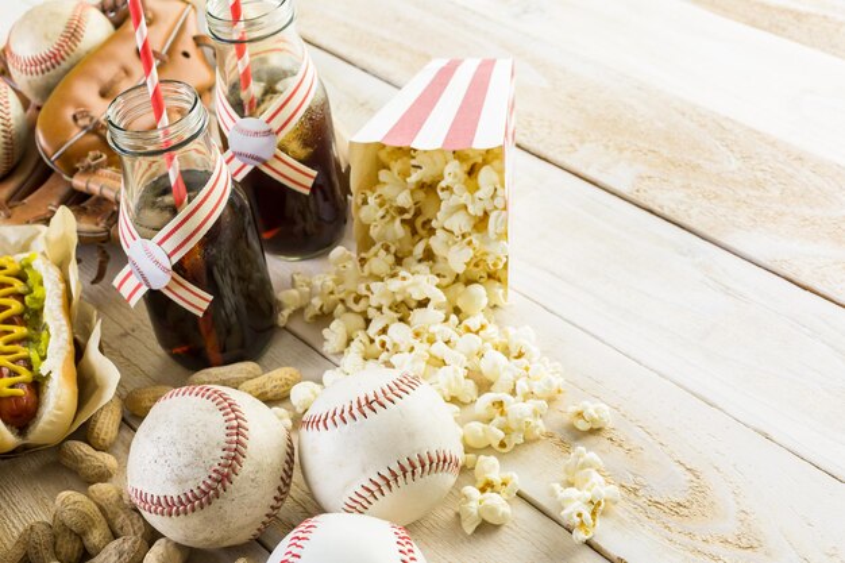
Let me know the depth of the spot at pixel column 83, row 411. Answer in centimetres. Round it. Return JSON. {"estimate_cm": 78}
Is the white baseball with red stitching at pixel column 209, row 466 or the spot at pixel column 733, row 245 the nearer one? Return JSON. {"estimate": "white baseball with red stitching at pixel column 209, row 466"}
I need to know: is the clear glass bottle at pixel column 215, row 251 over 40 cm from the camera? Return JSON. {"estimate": true}
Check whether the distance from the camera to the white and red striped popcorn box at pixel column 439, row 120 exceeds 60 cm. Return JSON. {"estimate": true}
